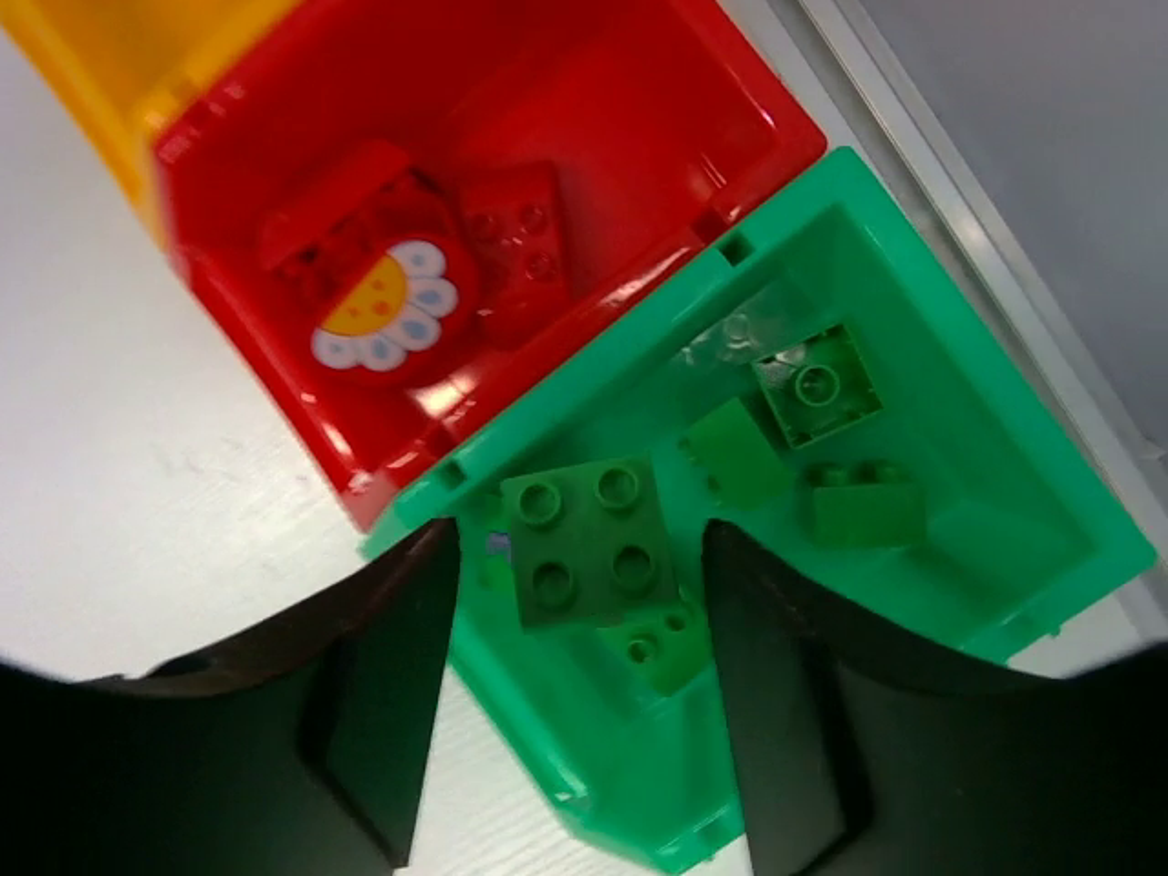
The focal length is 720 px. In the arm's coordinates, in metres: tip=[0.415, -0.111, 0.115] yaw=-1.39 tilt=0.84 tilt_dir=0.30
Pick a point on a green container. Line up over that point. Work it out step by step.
Green container: at (1024, 539)
Going straight down, the gripper lands at: (585, 527)
Offset right in the picture ≈ 0.109 m
Offset up in the picture ≈ -0.008 m
Picture right, in the arm's axes = (cos(yaw), sin(yaw)) = (cos(-1.39), sin(-1.39)) = (0.180, -0.984)
Picture up, in the arm's axes = (-sin(yaw), cos(yaw)) = (0.984, 0.180)
Move = offset right * picture right + offset up * picture up = 0.109 * (0.180, -0.984) + (-0.008) * (0.984, 0.180) = (0.012, -0.109) m
Target = tip + move = (0.415, -0.111) + (0.012, -0.109) = (0.427, -0.220) m
Length of the move = sqrt(0.012^2 + (-0.109)^2) = 0.110 m
Already lined up (within 0.02 m)? 0.110 >= 0.02, so no
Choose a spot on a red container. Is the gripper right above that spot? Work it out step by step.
Red container: at (566, 146)
Going straight down, the gripper lands at: (585, 527)
Offset right in the picture ≈ -0.019 m
Offset up in the picture ≈ 0.119 m
Picture right, in the arm's axes = (cos(yaw), sin(yaw)) = (cos(-1.39), sin(-1.39)) = (0.180, -0.984)
Picture up, in the arm's axes = (-sin(yaw), cos(yaw)) = (0.984, 0.180)
Move = offset right * picture right + offset up * picture up = -0.019 * (0.180, -0.984) + 0.119 * (0.984, 0.180) = (0.114, 0.040) m
Target = tip + move = (0.415, -0.111) + (0.114, 0.040) = (0.529, -0.071) m
Length of the move = sqrt(0.114^2 + 0.040^2) = 0.121 m
Lined up (within 0.02 m)? 0.121 >= 0.02, so no
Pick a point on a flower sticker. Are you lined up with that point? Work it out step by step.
Flower sticker: at (384, 320)
Going straight down, the gripper lands at: (585, 527)
Offset right in the picture ≈ -0.072 m
Offset up in the picture ≈ 0.056 m
Picture right, in the arm's axes = (cos(yaw), sin(yaw)) = (cos(-1.39), sin(-1.39)) = (0.180, -0.984)
Picture up, in the arm's axes = (-sin(yaw), cos(yaw)) = (0.984, 0.180)
Move = offset right * picture right + offset up * picture up = -0.072 * (0.180, -0.984) + 0.056 * (0.984, 0.180) = (0.042, 0.081) m
Target = tip + move = (0.415, -0.111) + (0.042, 0.081) = (0.457, -0.030) m
Length of the move = sqrt(0.042^2 + 0.081^2) = 0.091 m
Lined up (within 0.02 m)? 0.091 >= 0.02, so no
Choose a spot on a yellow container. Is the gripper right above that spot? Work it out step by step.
Yellow container: at (128, 64)
Going straight down, the gripper lands at: (585, 527)
Offset right in the picture ≈ -0.170 m
Offset up in the picture ≈ 0.150 m
Picture right, in the arm's axes = (cos(yaw), sin(yaw)) = (cos(-1.39), sin(-1.39)) = (0.180, -0.984)
Picture up, in the arm's axes = (-sin(yaw), cos(yaw)) = (0.984, 0.180)
Move = offset right * picture right + offset up * picture up = -0.170 * (0.180, -0.984) + 0.150 * (0.984, 0.180) = (0.117, 0.194) m
Target = tip + move = (0.415, -0.111) + (0.117, 0.194) = (0.532, 0.083) m
Length of the move = sqrt(0.117^2 + 0.194^2) = 0.227 m
Lined up (within 0.02 m)? 0.227 >= 0.02, so no
